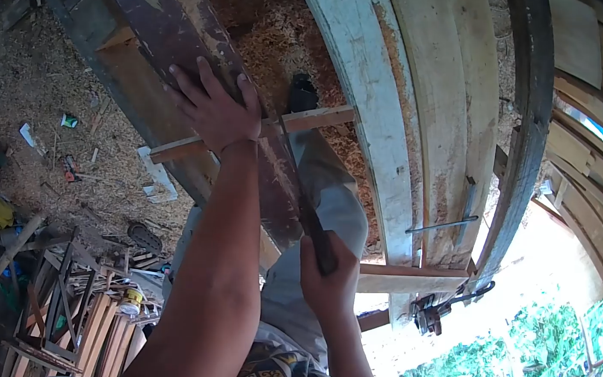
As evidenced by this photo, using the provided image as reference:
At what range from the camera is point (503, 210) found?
29.34 inches

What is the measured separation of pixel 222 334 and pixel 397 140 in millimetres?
494

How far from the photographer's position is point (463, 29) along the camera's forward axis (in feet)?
1.248

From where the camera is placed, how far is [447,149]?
553mm

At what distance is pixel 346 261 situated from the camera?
0.319m

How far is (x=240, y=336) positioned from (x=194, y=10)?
43.4 centimetres

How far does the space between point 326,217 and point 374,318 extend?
1153 mm

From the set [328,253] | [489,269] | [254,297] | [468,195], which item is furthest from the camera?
[489,269]

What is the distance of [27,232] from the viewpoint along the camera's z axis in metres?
1.036

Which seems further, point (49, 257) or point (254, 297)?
point (49, 257)

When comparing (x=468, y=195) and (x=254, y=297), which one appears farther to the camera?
(x=468, y=195)

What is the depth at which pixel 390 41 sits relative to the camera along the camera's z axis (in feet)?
1.319

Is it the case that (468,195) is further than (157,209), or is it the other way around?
(157,209)

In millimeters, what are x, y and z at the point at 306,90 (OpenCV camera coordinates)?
(24, -335, 855)

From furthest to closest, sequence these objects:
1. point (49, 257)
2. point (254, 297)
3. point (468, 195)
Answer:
1. point (49, 257)
2. point (468, 195)
3. point (254, 297)

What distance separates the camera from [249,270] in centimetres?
24.0

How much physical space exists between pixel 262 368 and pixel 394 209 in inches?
21.34

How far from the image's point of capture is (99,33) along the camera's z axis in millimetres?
310

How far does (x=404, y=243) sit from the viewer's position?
2.496 ft

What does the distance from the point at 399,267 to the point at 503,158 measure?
593mm

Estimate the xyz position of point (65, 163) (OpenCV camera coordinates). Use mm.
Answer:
(-1264, -182, 996)

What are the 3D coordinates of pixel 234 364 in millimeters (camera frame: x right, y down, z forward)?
(-50, 140, 171)

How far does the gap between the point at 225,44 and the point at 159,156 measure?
236mm
